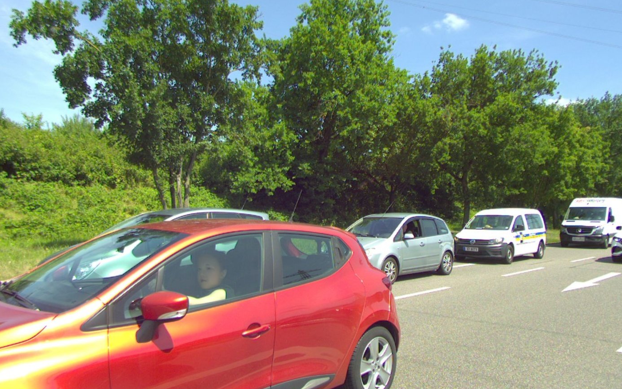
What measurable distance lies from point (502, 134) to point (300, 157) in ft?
35.9

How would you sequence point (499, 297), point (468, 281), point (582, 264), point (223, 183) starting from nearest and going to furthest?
point (499, 297) → point (468, 281) → point (582, 264) → point (223, 183)

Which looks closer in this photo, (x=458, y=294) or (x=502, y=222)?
(x=458, y=294)

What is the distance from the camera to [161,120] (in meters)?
11.7

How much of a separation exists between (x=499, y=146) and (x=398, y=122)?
19.8ft

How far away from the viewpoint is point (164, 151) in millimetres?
11666

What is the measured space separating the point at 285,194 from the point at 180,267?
26141mm

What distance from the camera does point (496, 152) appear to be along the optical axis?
2679cm

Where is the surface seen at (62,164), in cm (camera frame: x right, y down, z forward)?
(-1189, -140, 2027)

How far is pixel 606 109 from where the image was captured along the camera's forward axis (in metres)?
48.4

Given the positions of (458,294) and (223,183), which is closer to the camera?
(458,294)

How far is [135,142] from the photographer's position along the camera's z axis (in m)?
11.5

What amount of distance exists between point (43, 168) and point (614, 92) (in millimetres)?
52426

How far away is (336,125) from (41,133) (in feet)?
55.3

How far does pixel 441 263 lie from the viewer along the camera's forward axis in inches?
464

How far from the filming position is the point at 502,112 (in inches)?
943

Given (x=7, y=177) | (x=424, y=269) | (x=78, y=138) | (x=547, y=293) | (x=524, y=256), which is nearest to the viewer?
(x=547, y=293)

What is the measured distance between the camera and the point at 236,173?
2514cm

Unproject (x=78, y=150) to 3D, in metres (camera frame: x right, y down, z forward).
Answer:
(-11.67, -2.14, 21.36)

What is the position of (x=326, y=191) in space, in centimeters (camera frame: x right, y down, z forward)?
(92, -16, 2814)

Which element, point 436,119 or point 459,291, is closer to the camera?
point 459,291

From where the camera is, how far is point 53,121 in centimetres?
2367

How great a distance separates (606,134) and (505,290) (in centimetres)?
4758
